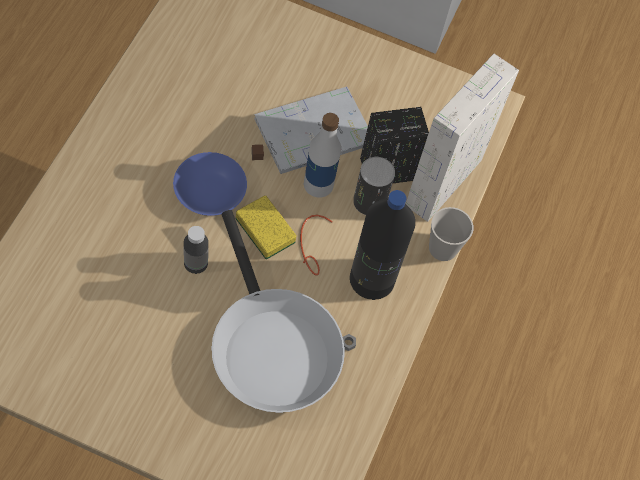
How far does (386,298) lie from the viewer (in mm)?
2198

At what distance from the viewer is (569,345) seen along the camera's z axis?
3.163 metres

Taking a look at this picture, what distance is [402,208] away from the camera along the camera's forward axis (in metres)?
1.951

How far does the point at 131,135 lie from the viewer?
2313 mm

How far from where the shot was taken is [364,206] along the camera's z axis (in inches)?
88.56

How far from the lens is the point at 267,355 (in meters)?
2.115

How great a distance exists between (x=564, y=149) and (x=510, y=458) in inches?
39.09

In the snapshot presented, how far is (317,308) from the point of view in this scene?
213.3 centimetres

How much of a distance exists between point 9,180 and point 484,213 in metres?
1.352

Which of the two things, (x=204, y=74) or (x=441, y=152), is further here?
(x=204, y=74)

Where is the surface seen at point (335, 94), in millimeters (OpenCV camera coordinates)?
(32, -301, 2392)

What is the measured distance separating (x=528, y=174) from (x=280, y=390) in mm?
1566

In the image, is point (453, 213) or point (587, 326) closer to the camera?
point (453, 213)

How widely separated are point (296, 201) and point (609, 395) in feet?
4.159

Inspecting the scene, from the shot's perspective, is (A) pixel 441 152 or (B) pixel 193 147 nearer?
(A) pixel 441 152

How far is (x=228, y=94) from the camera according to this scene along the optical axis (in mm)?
2383

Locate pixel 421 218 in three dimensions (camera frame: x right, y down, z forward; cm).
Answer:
(20.1, -4.3, 228.8)
